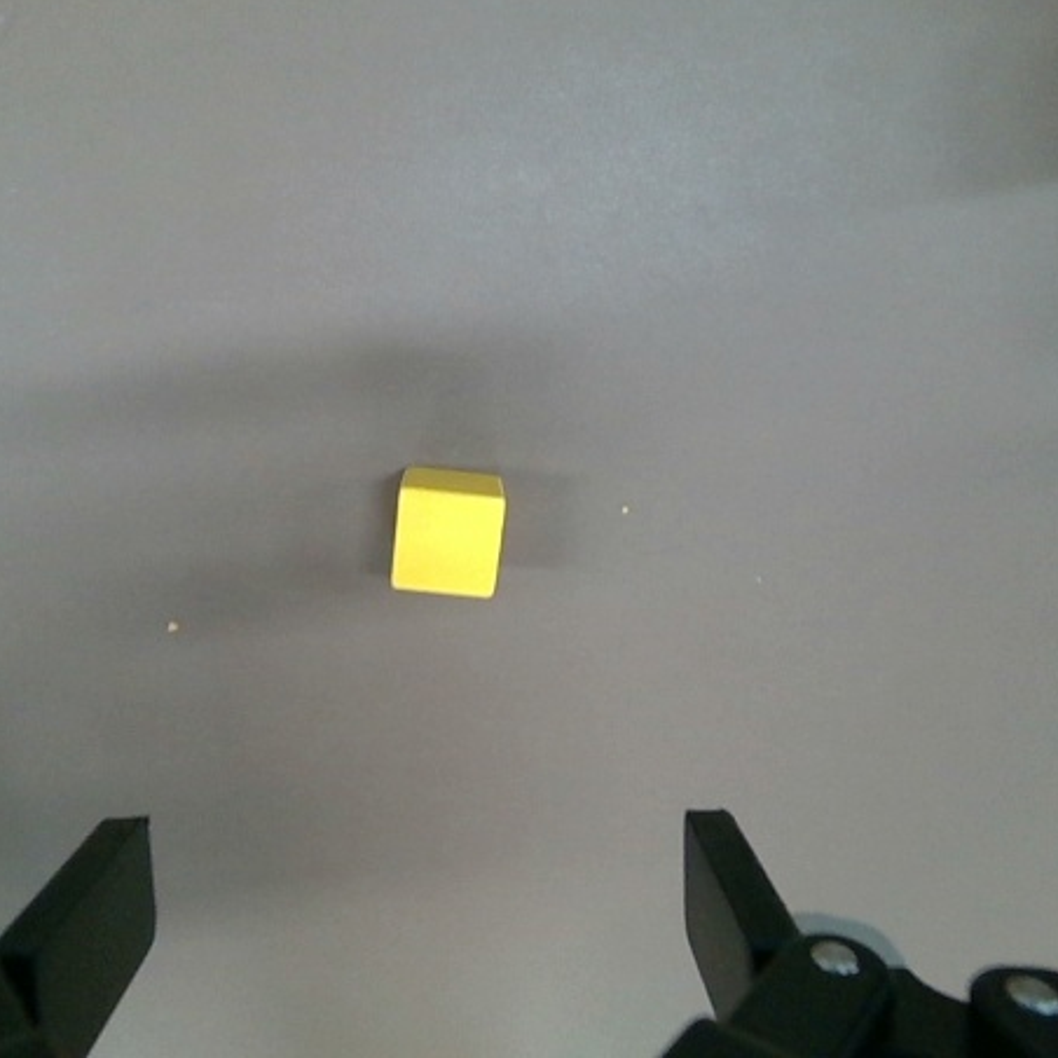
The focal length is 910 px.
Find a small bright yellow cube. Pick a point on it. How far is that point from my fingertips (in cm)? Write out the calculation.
Where the fingertips would meet: pixel (418, 829), depth ≈ 16.4 cm
Small bright yellow cube: pixel (450, 520), depth ≈ 42.0 cm
Forward = object depth − fingertip depth = 42.0 − 16.4 = 25.6 cm
Right of the fingertips ≈ -0.2 cm
Down from the fingertips ≈ -5.0 cm
Distance = √(forward² + right² + down²) = √(25.6² + (-0.2)² + (-5.0)²) = 26.1 cm
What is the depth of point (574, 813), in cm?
51.6
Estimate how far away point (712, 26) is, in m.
0.409
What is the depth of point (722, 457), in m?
0.463
